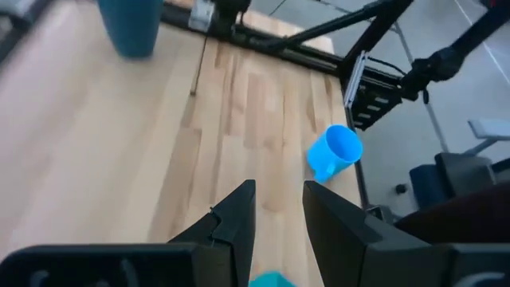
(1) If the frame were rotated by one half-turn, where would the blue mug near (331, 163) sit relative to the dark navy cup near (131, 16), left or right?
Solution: Left.
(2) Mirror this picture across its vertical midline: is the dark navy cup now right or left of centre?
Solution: Right.
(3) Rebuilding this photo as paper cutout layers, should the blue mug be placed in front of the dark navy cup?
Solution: No.
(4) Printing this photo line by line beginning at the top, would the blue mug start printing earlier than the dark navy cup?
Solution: No.
